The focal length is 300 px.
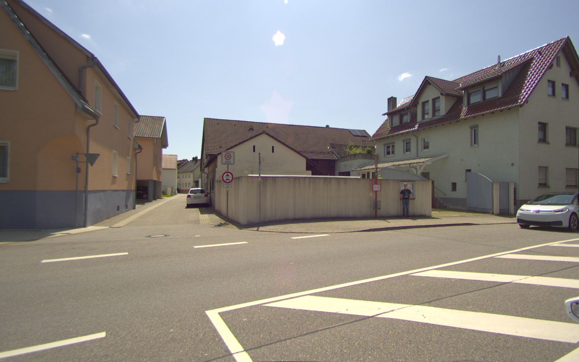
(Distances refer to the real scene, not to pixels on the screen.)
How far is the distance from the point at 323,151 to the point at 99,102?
80.1ft

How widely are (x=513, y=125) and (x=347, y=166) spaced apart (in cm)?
1570

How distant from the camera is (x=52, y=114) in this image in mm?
11347

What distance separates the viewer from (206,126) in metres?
35.1

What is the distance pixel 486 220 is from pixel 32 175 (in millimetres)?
19601

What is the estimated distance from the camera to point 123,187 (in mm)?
20148

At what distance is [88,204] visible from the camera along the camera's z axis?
44.4ft

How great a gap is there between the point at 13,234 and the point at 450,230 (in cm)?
1455

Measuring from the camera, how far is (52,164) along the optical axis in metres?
11.7

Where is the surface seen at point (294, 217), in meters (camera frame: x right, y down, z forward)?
(0.13, 1.50, 13.72)

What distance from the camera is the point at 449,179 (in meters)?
24.1

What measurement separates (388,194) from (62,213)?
586 inches

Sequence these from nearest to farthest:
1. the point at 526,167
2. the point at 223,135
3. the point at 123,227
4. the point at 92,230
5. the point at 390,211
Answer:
the point at 92,230 < the point at 123,227 < the point at 390,211 < the point at 526,167 < the point at 223,135

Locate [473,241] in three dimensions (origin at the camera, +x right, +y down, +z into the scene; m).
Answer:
(5.15, 1.58, 8.43)

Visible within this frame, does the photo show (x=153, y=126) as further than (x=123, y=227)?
Yes

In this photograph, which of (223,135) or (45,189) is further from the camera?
(223,135)

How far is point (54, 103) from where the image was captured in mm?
11347

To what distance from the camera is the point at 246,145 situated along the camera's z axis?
21711mm

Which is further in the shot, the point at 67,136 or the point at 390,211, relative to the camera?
the point at 390,211

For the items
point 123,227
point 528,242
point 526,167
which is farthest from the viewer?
point 526,167

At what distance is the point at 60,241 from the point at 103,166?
8667mm

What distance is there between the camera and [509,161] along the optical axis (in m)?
19.9

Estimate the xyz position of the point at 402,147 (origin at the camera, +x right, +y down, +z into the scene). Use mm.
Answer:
(10725, -3343, 28863)
